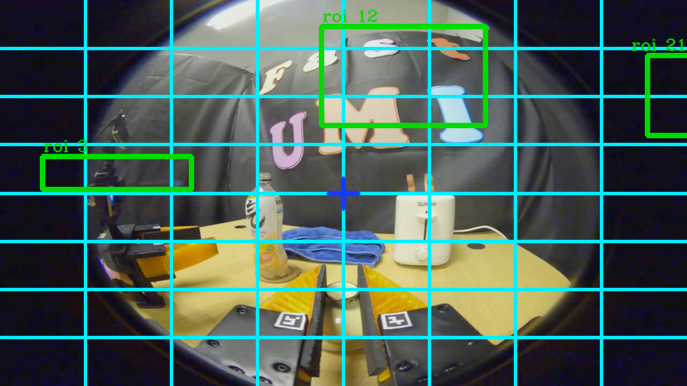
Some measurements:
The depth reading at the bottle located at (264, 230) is 263 mm.
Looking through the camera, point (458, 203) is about 529 mm away.
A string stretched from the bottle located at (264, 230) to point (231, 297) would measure 156 mm.
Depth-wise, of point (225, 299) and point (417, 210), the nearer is point (225, 299).
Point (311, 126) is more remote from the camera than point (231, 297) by 580 mm.
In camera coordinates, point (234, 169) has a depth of 997 mm.
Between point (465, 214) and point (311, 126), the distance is 811 mm.
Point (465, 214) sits 517 mm from the camera.
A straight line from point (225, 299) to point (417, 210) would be 408 mm long.
